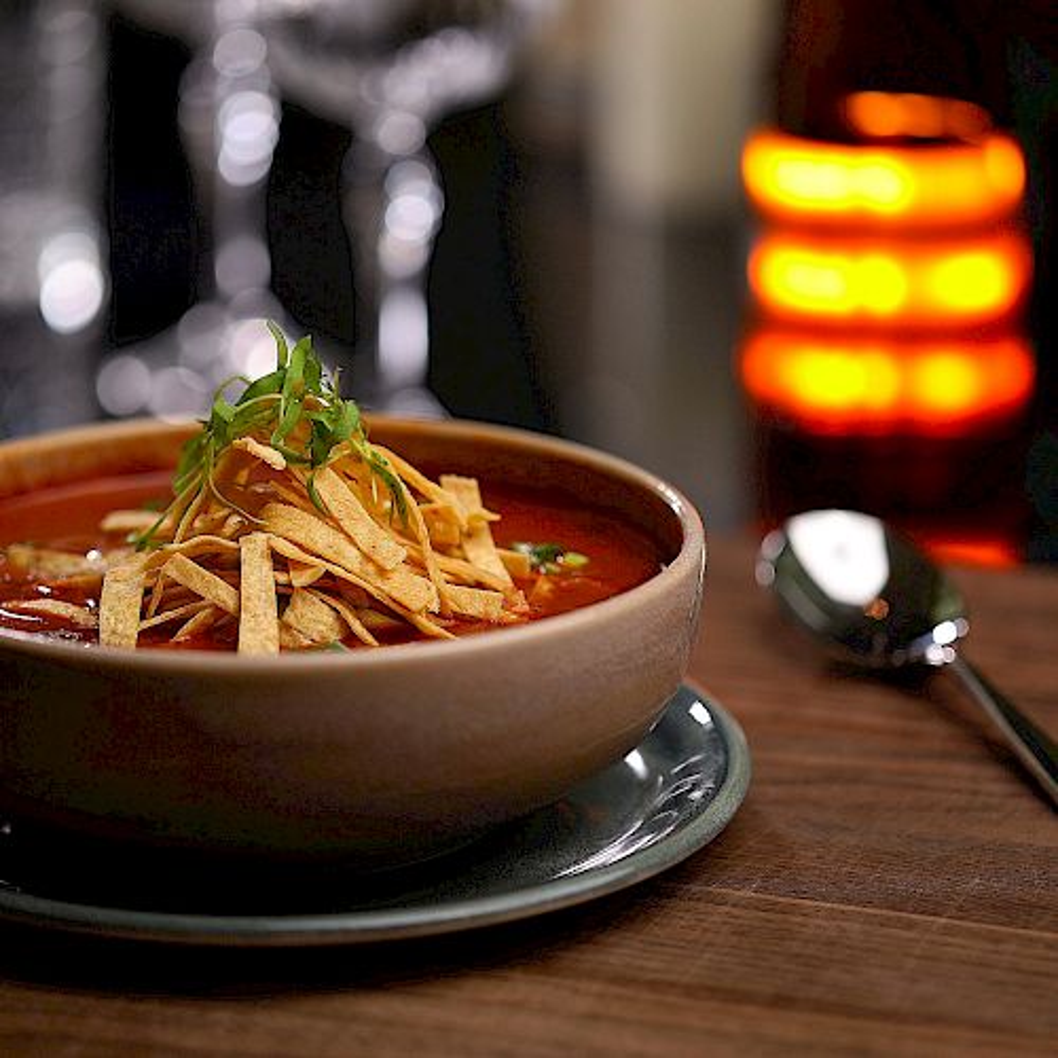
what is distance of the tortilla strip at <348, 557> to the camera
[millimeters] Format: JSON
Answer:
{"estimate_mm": 678}
